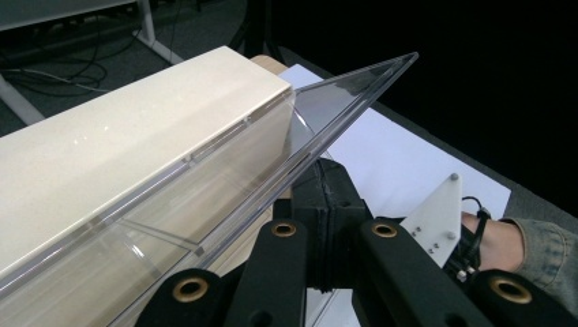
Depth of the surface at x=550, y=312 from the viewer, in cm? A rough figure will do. 5 centimeters.
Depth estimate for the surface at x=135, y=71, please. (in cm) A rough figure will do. 171 centimeters.
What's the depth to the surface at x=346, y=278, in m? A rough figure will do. 0.08 meters.
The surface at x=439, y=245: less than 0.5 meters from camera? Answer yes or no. Yes.
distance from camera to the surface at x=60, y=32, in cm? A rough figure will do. 182 centimeters.
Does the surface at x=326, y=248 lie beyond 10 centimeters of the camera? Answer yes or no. No.
